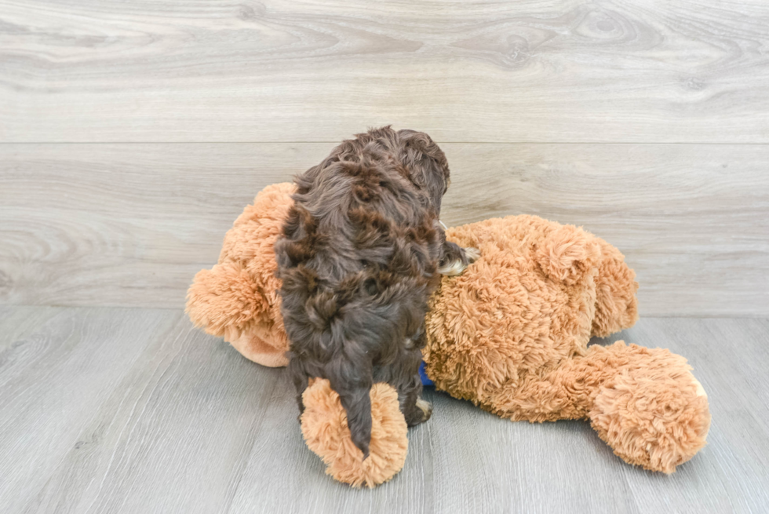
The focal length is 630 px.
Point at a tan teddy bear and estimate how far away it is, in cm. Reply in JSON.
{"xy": [482, 340], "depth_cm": 59.4}
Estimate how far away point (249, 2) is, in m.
0.707
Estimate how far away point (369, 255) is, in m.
0.510
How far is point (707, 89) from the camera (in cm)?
70.5
